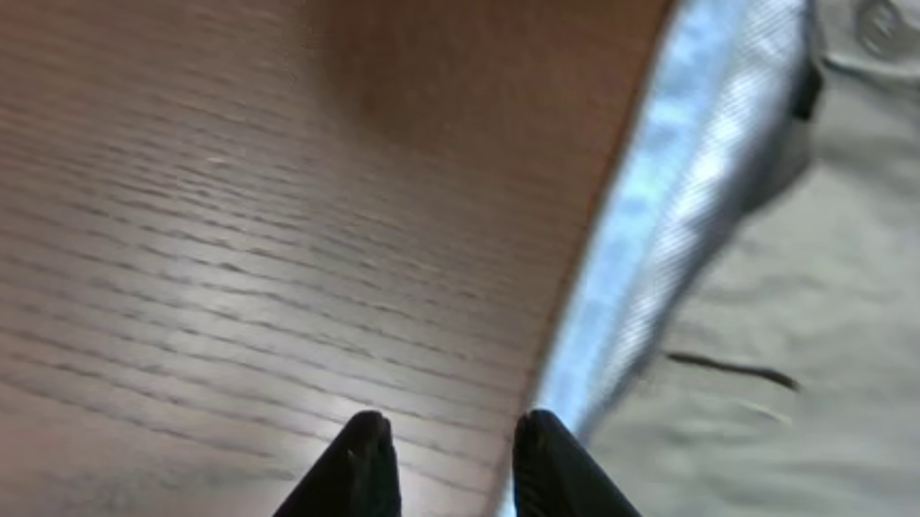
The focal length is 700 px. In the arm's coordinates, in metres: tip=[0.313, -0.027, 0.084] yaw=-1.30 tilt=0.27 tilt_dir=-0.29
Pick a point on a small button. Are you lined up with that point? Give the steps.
Small button: at (880, 26)
Where the gripper would land: (398, 246)
Error right in the image ≈ 0.134 m
Error up in the image ≈ 0.061 m
Image right, in the arm's axes = (cos(yaw), sin(yaw)) = (cos(-1.30), sin(-1.30)) = (0.267, -0.964)
Image up, in the arm's axes = (-sin(yaw), cos(yaw)) = (0.964, 0.267)
Move = error right × image right + error up × image up = 0.134 × (0.267, -0.964) + 0.061 × (0.964, 0.267) = (0.095, -0.113) m
New position = tip + move = (0.313, -0.027) + (0.095, -0.113) = (0.408, -0.140) m
Length of the move = √(0.095² + (-0.113)²) = 0.148 m
Lined up (within 0.02 m)? 0.148 ≥ 0.02, so no
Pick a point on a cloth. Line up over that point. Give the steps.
Cloth: at (916, 460)
Where the gripper would land: (398, 246)
Error right in the image ≈ 0.175 m
Error up in the image ≈ -0.080 m
Image right, in the arm's axes = (cos(yaw), sin(yaw)) = (cos(-1.30), sin(-1.30)) = (0.267, -0.964)
Image up, in the arm's axes = (-sin(yaw), cos(yaw)) = (0.964, 0.267)
Move = error right × image right + error up × image up = 0.175 × (0.267, -0.964) + (-0.080) × (0.964, 0.267) = (-0.030, -0.190) m
New position = tip + move = (0.313, -0.027) + (-0.030, -0.190) = (0.283, -0.217) m
Length of the move = √((-0.030)² + (-0.190)²) = 0.192 m
Lined up to begin with (within 0.02 m)? 0.192 ≥ 0.02, so no
